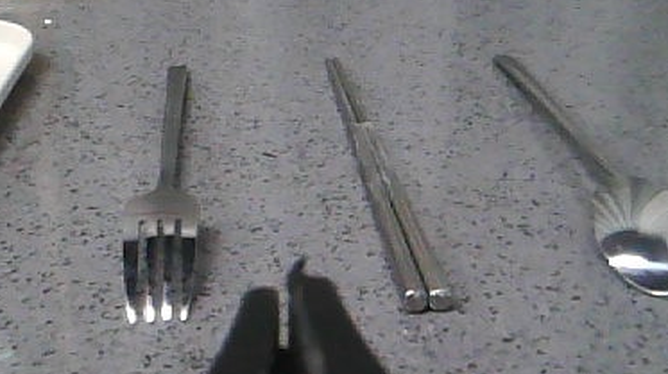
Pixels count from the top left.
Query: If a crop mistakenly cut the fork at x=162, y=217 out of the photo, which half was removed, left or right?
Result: left
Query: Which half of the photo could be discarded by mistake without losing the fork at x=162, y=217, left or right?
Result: right
